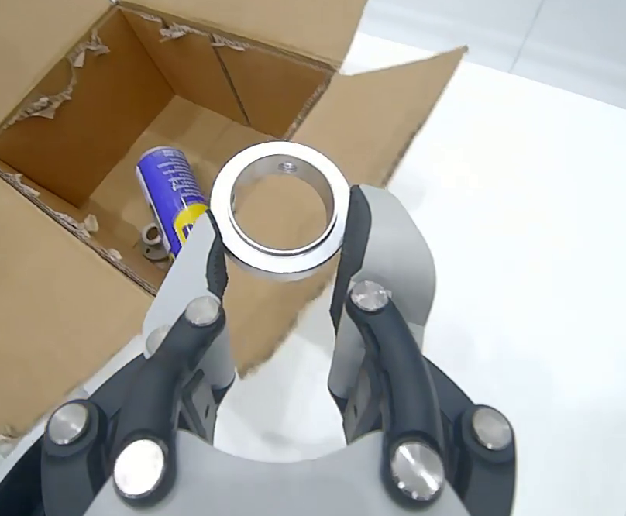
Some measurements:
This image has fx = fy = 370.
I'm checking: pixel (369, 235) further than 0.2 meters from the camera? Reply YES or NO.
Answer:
NO
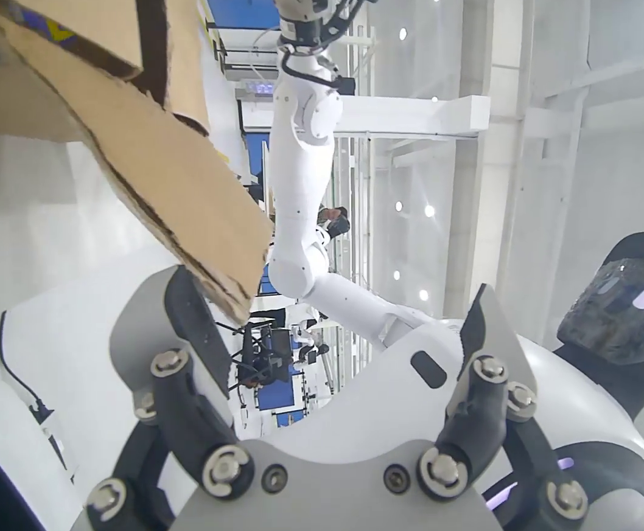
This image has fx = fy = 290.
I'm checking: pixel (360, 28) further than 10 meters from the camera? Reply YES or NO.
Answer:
NO
